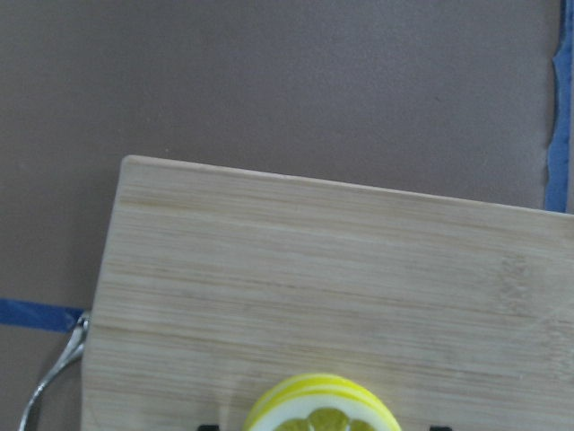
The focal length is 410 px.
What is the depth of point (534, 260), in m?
0.164
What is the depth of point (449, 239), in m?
0.164
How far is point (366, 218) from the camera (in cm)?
16.4
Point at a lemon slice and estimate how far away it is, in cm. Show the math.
Pixel: (308, 401)
Edge pixels: (256, 402), (381, 402)
Apparent size = 381 − 256 = 125 px
Real size ≈ 4.4 cm
Distance = focal length × real size ÷ apparent size = 410 × 4.4 ÷ 125 = 14.4 cm
